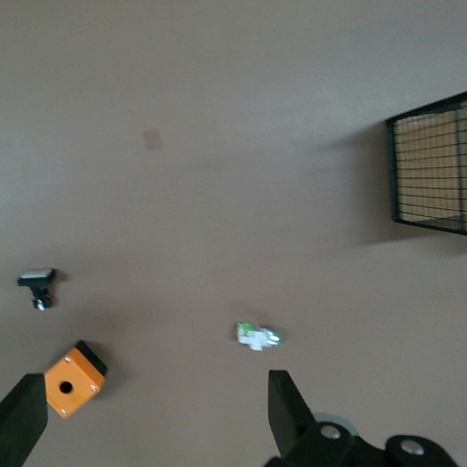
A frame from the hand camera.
**Toward the small black switch at (37,285): must the green-tipped white switch at (260,336) shift left or right in the frame?**
Left.

**With the gripper fingers opening to 2 centimetres, is the green-tipped white switch at (260,336) narrow enough to fit between them? True or false?**
False.

